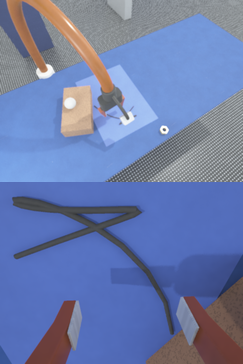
If I'm looking through this camera, how far away is the spot at pixel column 237, row 260 (centimeters)?
14.8
Out of the spot at pixel column 151, row 278 and the spot at pixel column 153, row 355, which is closer in?
spot at pixel column 151, row 278
distance camera the spot at pixel column 12, row 265
In centimeters, please.
16.0
what is distance of the spot at pixel column 207, row 262 to the camera
In centimeters, please.
15.1
How far would I have to move to get from the spot at pixel column 198, row 290 to the spot at pixel column 207, row 262 in a straight line (centimeters)?
3.4
Report the depth value at the spot at pixel column 41, row 295. In centimeters, please.
18.2
